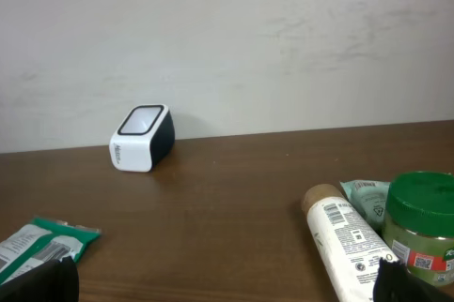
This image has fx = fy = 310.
**Question:** Horizontal alignment with the green-lidded jar located at 436,202 requires moving which way, left or right?
**Answer:** right

**Question:** Horizontal alignment with the barcode located at 55,249 requires moving which way, left or right?
**Answer:** left

**Question:** How far does the hand have to reach forward to get level with the barcode located at 55,249?
**Answer:** roughly 22.6 centimeters

**Question:** What is the projected distance from the fingertips to the green-lidded jar located at 436,202 along the approach direction?
**Answer:** roughly 13.7 centimeters

